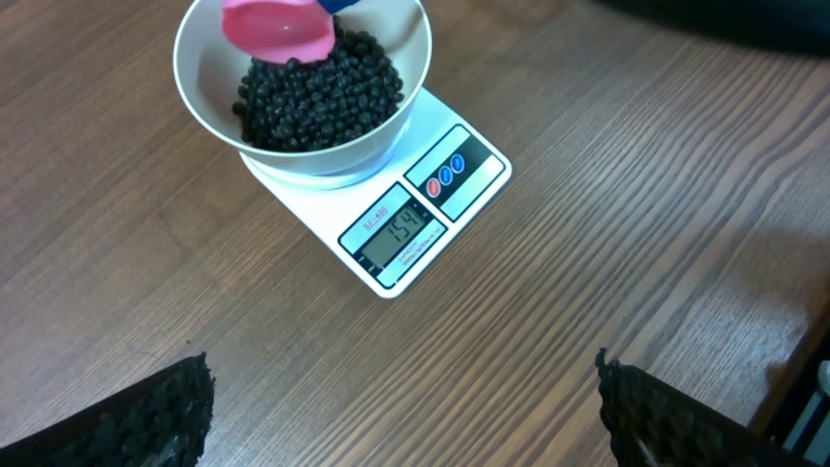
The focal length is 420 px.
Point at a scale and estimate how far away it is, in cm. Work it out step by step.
Pixel: (387, 212)
Edge pixels: (314, 232), (440, 103)
Size in the image = √((440 − 314)² + (232 − 103)²) = 180 px
Actual size ≈ 14.9 cm
Distance = focal length × actual size ÷ size in the image = 420 × 14.9 ÷ 180 = 34.8 cm
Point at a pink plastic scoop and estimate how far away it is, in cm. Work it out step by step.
Pixel: (280, 30)
Edge pixels: (223, 31), (333, 31)
Size in the image = 333 − 223 = 110 px
Actual size ≈ 7.2 cm
Distance = focal length × actual size ÷ size in the image = 420 × 7.2 ÷ 110 = 27.5 cm
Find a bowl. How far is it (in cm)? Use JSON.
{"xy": [212, 64], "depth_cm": 29.9}
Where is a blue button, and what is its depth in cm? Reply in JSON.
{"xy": [445, 174], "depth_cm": 33.6}
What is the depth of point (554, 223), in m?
0.348
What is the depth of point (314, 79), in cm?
31.1
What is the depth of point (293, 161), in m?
0.256
